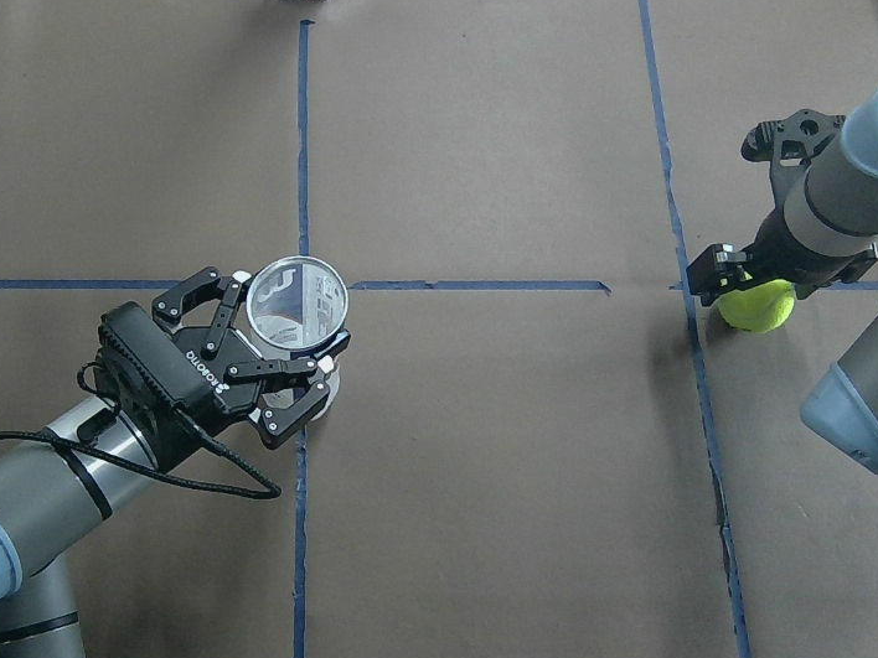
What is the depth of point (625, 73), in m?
0.995
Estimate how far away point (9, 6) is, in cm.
101.5
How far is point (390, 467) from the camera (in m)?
0.830
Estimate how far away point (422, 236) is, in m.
0.922
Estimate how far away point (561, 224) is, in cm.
92.9
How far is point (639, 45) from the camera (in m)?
1.015
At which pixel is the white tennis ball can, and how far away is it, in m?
(295, 302), 0.745 m
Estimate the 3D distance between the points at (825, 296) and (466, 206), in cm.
38.1
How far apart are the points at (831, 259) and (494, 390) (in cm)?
30.7
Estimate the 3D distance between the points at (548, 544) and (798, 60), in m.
0.655
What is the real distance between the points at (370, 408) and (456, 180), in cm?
28.1
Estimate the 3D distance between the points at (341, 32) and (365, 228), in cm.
26.5
